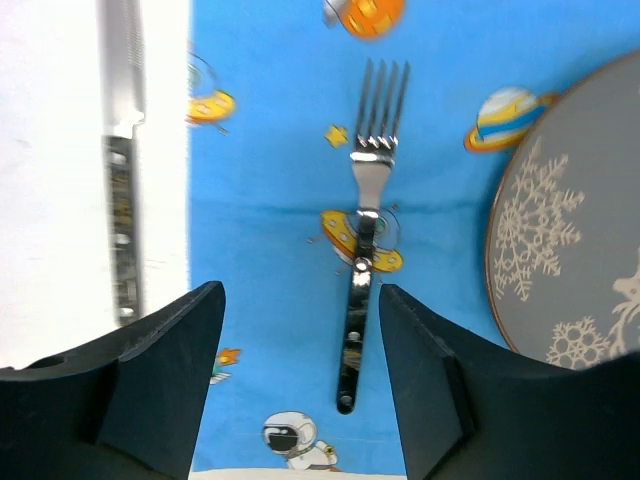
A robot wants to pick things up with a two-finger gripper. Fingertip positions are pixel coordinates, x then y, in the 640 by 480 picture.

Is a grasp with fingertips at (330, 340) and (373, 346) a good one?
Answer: Yes

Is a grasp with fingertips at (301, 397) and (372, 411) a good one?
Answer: No

